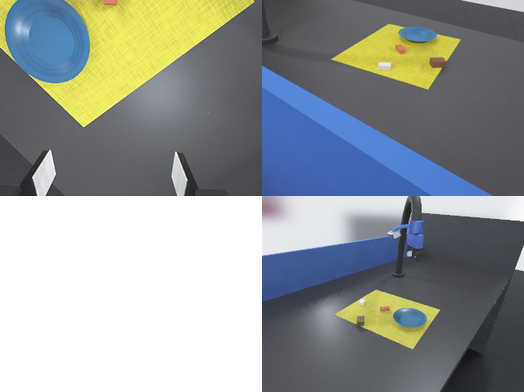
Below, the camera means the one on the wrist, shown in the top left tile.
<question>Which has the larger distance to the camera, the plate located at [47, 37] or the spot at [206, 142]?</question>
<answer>spot at [206, 142]</answer>
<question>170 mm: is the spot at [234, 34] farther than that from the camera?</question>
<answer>yes</answer>
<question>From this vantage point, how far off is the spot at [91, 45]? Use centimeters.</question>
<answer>32.8</answer>
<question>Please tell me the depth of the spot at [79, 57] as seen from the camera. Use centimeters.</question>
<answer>32.3</answer>
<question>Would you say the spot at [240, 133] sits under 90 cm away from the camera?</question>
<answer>yes</answer>
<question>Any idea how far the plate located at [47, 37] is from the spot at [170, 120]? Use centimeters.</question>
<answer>30.3</answer>
